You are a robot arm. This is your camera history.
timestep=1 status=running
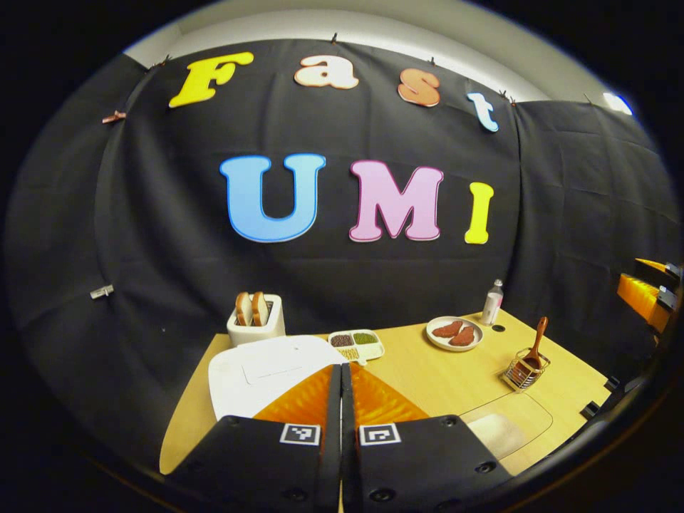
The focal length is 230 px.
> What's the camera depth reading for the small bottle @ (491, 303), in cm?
68.2 centimetres
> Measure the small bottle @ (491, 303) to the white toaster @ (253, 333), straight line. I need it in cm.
77.4 centimetres
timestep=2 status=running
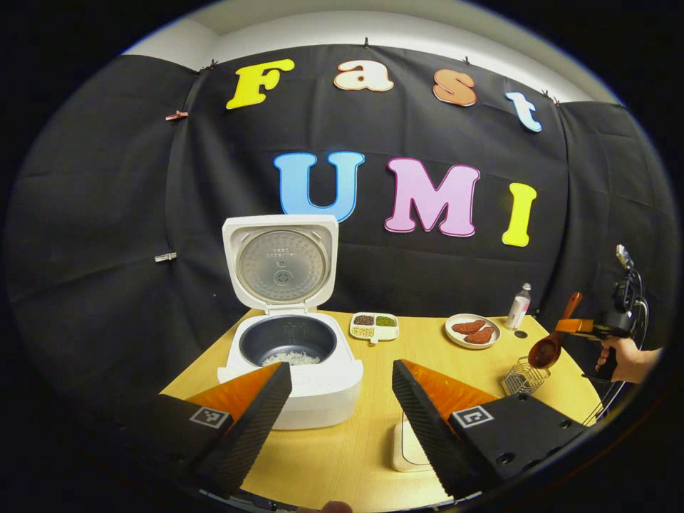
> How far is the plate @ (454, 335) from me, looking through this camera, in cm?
62.3 centimetres
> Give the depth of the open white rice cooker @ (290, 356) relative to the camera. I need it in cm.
48.9 centimetres
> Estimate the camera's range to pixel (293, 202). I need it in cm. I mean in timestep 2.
75.7 centimetres
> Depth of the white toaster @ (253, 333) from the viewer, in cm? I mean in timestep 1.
46.2 centimetres
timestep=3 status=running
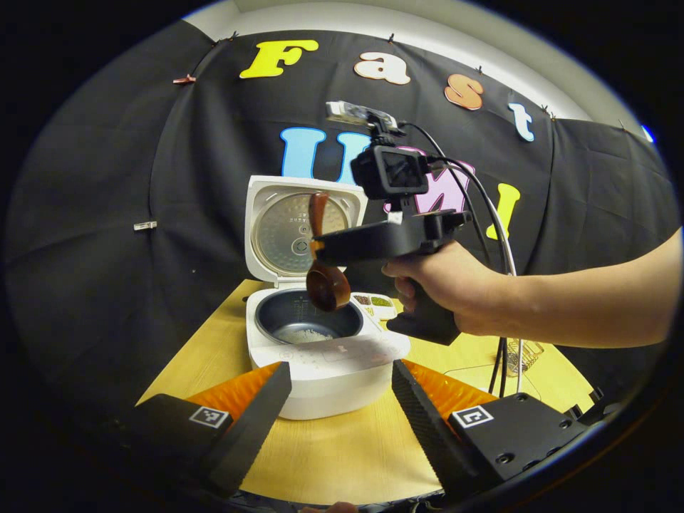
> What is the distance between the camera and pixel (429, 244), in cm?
17.4 centimetres
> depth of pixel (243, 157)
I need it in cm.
66.6 centimetres
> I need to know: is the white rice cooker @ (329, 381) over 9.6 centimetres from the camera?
yes
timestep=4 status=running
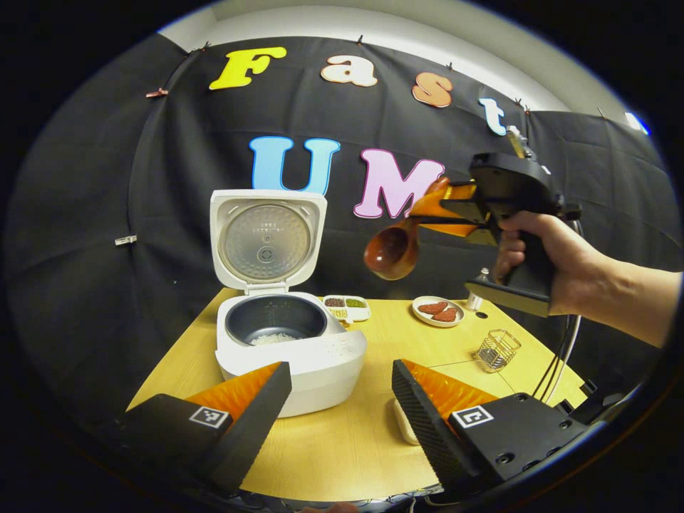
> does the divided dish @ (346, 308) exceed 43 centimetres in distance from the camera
yes
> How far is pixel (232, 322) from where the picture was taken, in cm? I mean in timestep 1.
48.1 centimetres
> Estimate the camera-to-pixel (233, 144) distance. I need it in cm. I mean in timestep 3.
64.5 centimetres
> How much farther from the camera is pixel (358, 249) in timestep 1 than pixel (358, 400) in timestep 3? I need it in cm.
42.5 centimetres
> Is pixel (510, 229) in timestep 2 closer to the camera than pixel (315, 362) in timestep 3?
no
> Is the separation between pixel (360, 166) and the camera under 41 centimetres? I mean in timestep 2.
no
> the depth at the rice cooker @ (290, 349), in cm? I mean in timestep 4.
28.1 centimetres
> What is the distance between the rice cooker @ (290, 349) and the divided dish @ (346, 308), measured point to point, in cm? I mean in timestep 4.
46.2 centimetres
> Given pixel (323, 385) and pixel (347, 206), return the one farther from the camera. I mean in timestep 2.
pixel (347, 206)
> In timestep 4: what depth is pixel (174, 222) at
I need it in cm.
68.3 centimetres
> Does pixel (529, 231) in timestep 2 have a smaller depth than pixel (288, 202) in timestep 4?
no
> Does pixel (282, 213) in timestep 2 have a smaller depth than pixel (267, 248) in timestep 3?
no
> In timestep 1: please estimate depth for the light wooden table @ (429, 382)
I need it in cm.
45.7 centimetres
